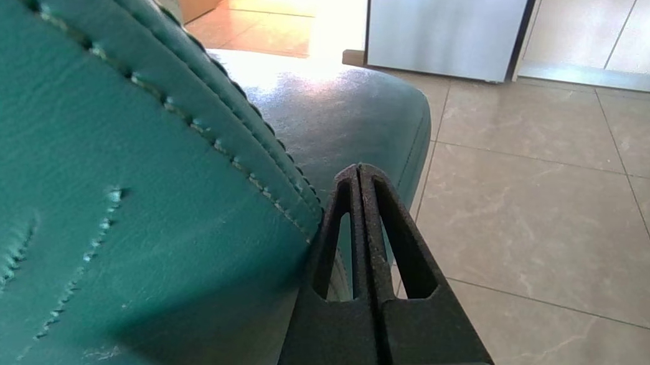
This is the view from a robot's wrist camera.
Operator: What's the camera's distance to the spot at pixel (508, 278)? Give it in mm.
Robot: approximately 976 millimetres
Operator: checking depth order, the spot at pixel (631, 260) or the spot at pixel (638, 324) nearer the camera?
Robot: the spot at pixel (638, 324)
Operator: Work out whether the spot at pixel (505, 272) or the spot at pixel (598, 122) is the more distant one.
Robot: the spot at pixel (598, 122)
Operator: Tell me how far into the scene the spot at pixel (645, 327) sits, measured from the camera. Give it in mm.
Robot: approximately 869 millimetres
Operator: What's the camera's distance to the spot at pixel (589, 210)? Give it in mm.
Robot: approximately 1169 millimetres
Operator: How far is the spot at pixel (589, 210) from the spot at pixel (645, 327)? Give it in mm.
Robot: approximately 390 millimetres
